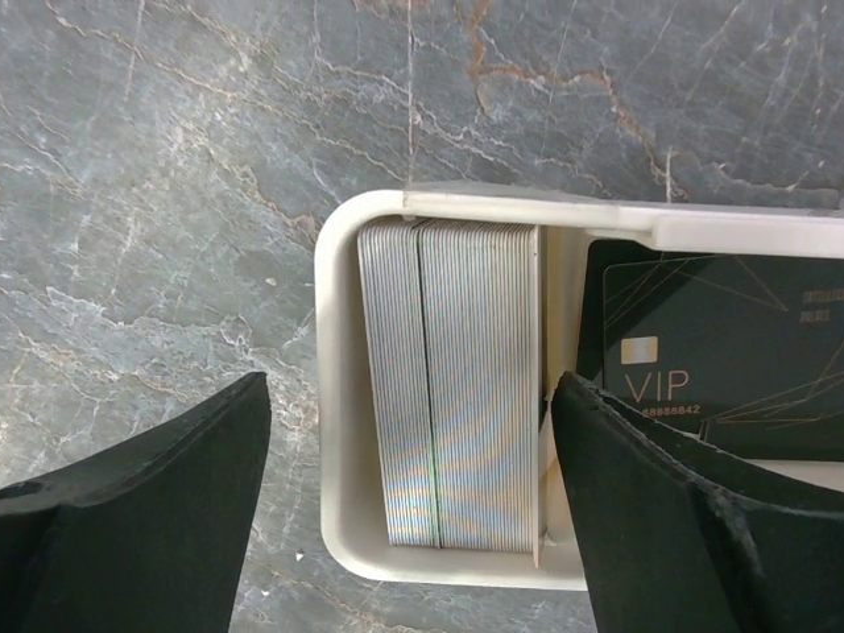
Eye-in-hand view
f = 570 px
the white tray seen at (739, 230) side-to-side offset: 7 cm right
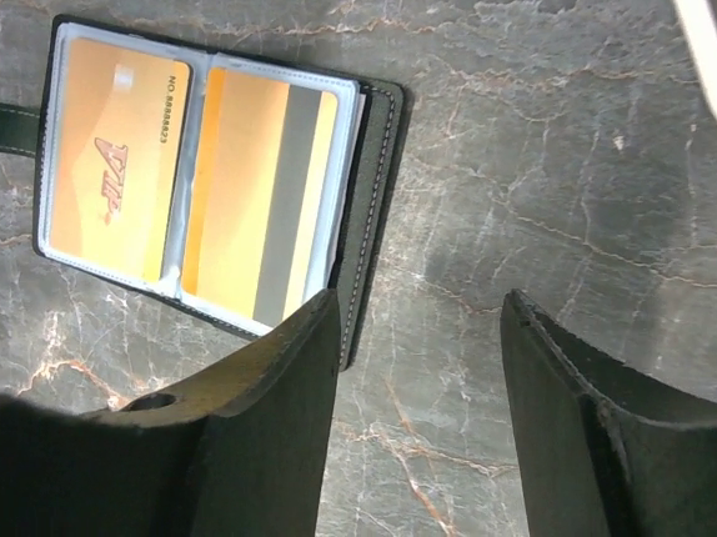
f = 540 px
the card holder seen at (216, 155) side-to-side offset: 7 cm left
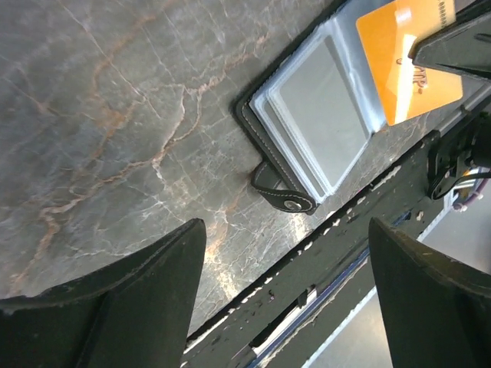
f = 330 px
the gold card seen at (416, 88) side-to-side offset: 9 cm right
